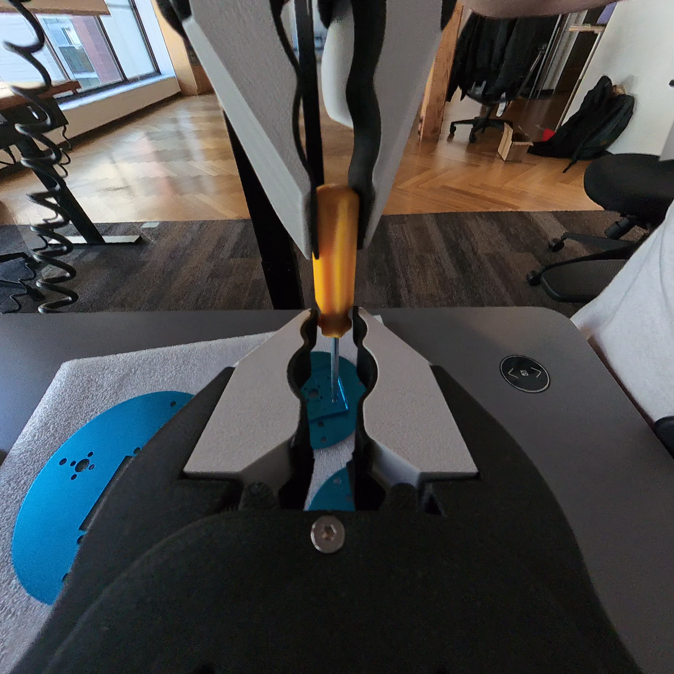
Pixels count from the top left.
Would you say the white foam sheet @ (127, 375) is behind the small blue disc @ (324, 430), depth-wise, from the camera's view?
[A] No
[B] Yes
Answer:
[B] Yes
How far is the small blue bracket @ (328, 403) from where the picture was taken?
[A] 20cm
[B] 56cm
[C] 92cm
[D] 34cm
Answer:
[A] 20cm
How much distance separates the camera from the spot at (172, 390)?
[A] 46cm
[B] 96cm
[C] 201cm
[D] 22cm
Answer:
[D] 22cm
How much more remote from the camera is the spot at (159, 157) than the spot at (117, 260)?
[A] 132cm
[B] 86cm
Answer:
[A] 132cm
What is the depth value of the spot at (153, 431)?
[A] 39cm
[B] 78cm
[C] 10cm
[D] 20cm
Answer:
[D] 20cm
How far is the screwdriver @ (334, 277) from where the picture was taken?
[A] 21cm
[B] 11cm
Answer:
[B] 11cm
